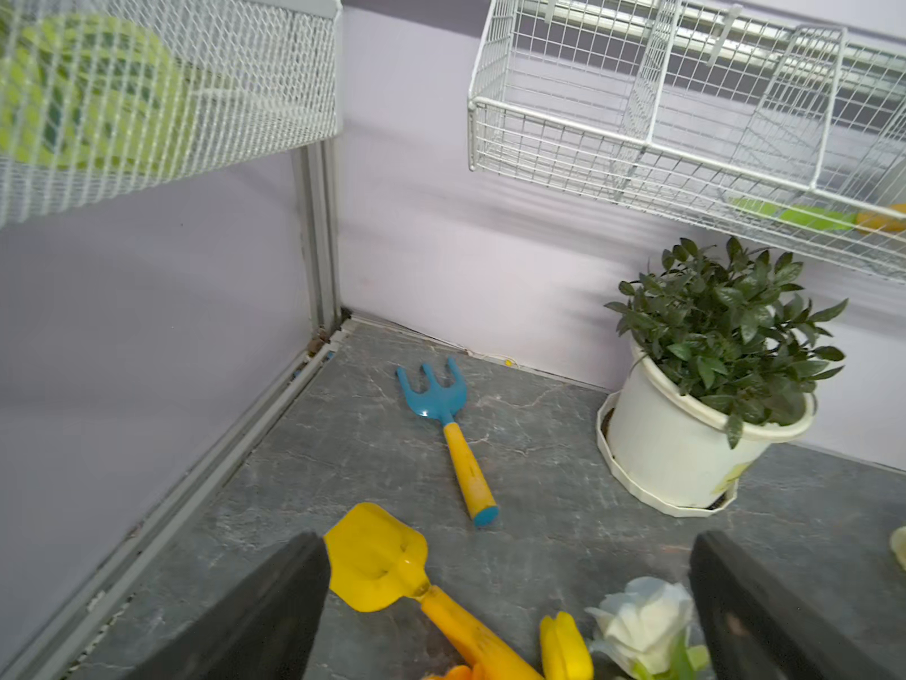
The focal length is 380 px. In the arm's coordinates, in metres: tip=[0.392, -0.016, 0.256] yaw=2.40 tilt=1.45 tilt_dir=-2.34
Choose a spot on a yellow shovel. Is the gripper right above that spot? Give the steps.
Yellow shovel: at (375, 557)
Spot straight below the gripper: below the image
Error right in the image ≈ -0.057 m
Error up in the image ≈ 0.104 m
Image right, in the arm's axes = (cos(yaw), sin(yaw)) = (cos(2.40), sin(2.40)) = (-0.737, 0.675)
Image up, in the arm's axes = (-sin(yaw), cos(yaw)) = (-0.675, -0.737)
Move = error right · image right + error up · image up = -0.057 · (-0.737, 0.675) + 0.104 · (-0.675, -0.737) = (-0.028, -0.115) m
New position = tip + move = (0.392, -0.016) + (-0.028, -0.115) = (0.364, -0.131) m
Length of the move = √((-0.028)² + (-0.115)²) = 0.118 m
Lined up (within 0.02 m)? 0.118 ≥ 0.02, so no
